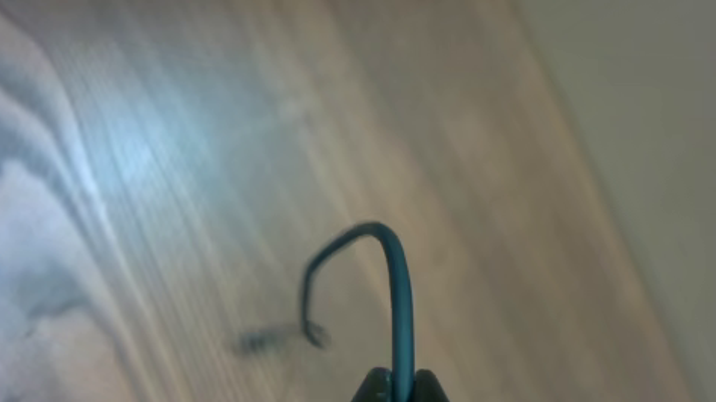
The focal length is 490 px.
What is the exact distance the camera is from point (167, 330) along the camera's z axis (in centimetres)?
44.1

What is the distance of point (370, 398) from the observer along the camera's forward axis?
0.08m

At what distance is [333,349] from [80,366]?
0.22 metres

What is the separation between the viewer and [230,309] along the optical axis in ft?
1.52

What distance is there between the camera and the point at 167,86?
0.48 metres

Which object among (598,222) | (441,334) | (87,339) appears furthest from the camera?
(598,222)

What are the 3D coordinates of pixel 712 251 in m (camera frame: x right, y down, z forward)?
(0.457, 0.065, 0.587)

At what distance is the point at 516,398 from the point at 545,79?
17.13 inches

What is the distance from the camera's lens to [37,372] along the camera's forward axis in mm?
402

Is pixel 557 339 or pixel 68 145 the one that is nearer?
pixel 68 145

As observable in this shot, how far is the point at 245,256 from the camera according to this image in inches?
18.86

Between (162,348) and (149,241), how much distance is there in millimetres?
95

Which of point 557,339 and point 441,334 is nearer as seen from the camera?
point 441,334

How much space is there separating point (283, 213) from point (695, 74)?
482mm

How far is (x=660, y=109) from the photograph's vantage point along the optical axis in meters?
0.57

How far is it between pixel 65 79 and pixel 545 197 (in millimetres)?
548

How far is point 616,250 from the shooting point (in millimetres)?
676

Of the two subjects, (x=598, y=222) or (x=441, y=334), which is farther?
(x=598, y=222)

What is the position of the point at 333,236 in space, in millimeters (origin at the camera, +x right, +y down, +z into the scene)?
(-24, 37, 517)

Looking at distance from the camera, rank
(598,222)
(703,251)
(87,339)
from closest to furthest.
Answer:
(87,339)
(703,251)
(598,222)

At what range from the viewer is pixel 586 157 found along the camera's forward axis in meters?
0.69

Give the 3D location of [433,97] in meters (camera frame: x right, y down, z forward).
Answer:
(0.094, -0.127, 0.601)

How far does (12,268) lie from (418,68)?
1.475 feet
